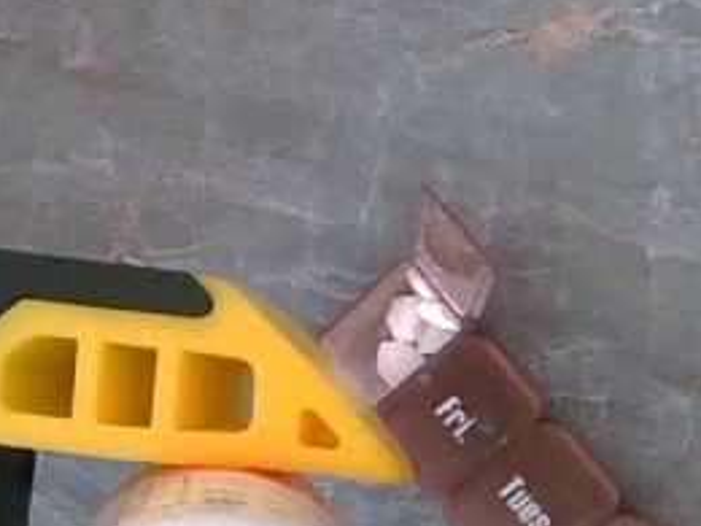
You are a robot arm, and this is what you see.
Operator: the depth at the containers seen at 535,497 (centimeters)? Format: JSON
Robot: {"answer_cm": 26.9}
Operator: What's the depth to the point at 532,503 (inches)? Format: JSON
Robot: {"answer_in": 10.6}
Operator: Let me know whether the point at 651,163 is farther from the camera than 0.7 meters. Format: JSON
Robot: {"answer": false}
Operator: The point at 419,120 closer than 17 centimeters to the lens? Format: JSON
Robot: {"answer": false}
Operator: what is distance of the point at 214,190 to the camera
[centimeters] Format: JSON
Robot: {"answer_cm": 33.1}
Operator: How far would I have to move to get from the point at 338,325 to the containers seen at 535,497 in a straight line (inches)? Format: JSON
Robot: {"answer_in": 2.7}
